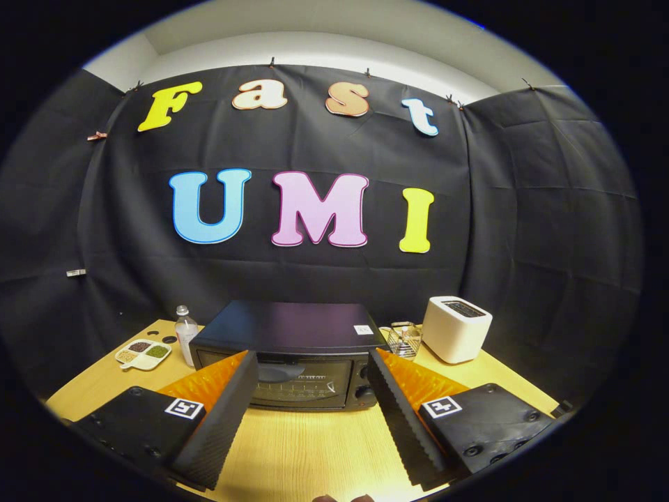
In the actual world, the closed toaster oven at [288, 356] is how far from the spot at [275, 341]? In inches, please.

1.7 in

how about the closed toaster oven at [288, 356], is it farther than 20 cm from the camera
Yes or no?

Yes

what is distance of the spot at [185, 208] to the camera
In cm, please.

70.7 cm

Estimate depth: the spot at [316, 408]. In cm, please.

32.9 cm

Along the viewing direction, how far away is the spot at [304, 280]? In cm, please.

84.1 cm

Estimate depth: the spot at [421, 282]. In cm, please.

96.4 cm

